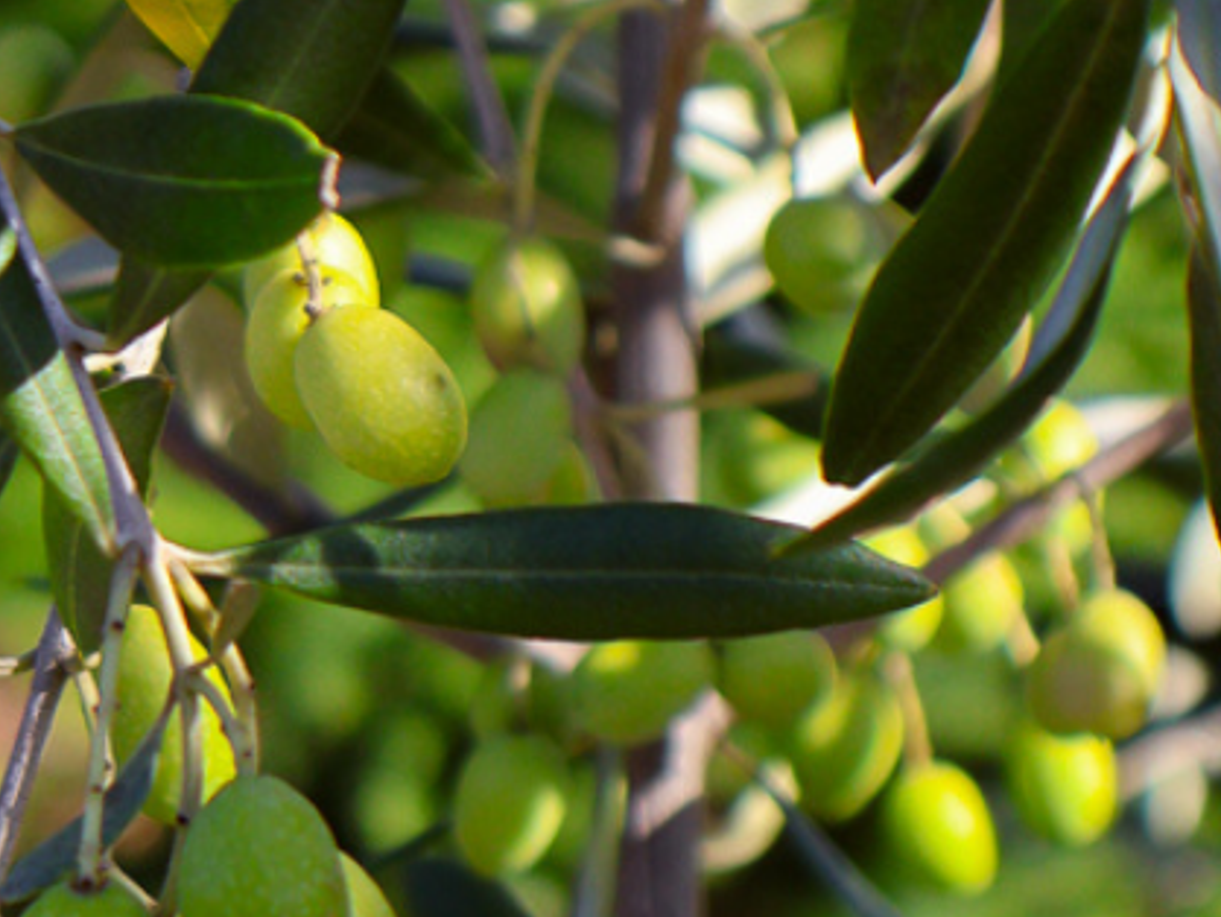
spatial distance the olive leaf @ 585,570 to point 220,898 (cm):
4.5
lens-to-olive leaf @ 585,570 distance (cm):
34.0
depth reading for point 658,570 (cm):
33.9
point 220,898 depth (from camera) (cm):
31.5
